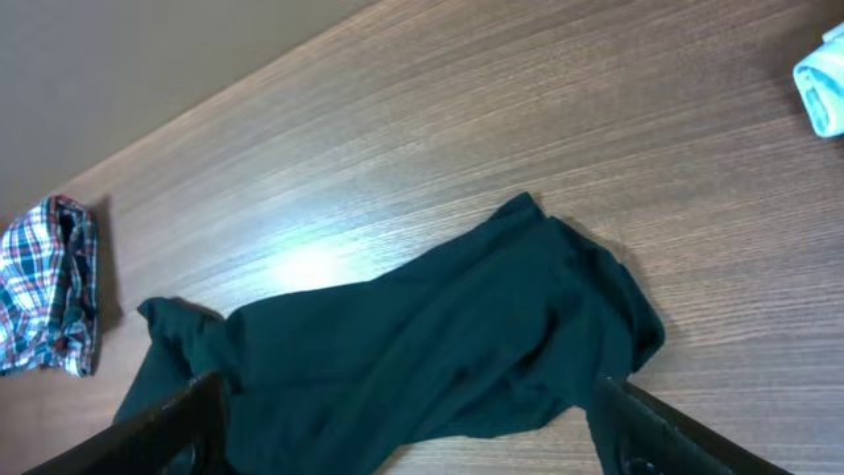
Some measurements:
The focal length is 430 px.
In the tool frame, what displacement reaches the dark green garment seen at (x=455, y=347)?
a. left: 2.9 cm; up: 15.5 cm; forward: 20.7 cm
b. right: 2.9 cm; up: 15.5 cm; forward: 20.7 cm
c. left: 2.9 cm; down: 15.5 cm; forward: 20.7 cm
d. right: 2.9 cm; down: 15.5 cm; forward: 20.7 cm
d
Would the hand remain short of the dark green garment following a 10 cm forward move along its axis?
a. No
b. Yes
b
